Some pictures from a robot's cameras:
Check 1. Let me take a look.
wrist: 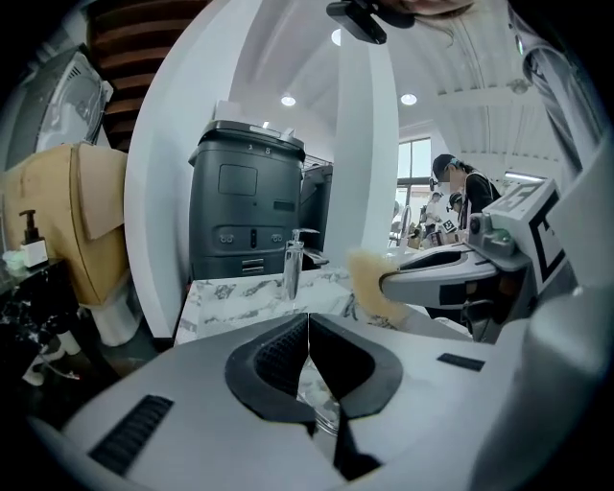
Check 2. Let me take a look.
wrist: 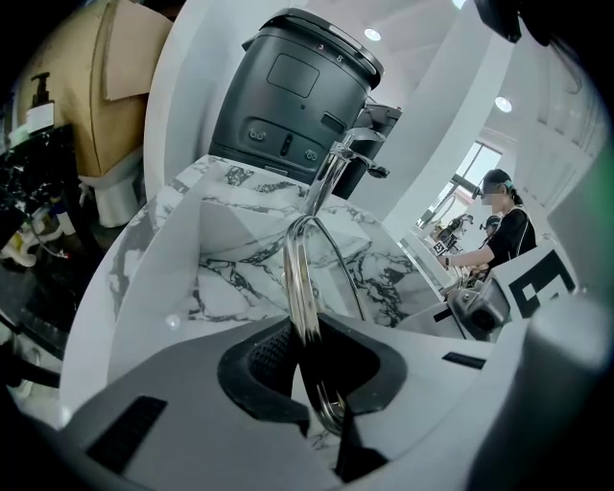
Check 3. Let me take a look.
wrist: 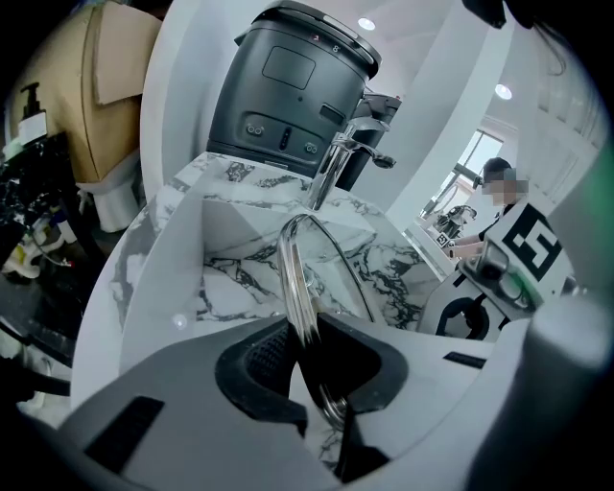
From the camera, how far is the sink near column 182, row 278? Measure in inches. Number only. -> 5.1
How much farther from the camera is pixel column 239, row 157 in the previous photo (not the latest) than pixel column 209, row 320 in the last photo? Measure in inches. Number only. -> 11.4
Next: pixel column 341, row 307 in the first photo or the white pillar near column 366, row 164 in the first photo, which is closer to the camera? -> pixel column 341, row 307 in the first photo
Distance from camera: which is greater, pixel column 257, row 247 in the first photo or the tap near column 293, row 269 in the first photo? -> pixel column 257, row 247 in the first photo
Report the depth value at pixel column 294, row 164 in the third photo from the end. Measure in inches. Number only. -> 27.0
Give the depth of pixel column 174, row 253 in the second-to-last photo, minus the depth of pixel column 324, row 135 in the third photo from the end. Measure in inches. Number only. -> -146.5
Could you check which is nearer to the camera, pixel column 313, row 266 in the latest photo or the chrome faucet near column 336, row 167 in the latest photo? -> chrome faucet near column 336, row 167 in the latest photo
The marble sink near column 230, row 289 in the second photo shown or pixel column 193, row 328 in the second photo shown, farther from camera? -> marble sink near column 230, row 289 in the second photo shown
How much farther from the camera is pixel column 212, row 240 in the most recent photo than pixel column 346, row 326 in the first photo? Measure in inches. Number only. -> 6.0
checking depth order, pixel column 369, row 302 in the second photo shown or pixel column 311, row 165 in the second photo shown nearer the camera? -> pixel column 369, row 302 in the second photo shown
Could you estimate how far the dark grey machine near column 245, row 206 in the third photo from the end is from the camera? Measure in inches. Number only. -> 23.0
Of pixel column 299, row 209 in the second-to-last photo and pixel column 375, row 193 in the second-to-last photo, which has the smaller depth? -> pixel column 299, row 209 in the second-to-last photo
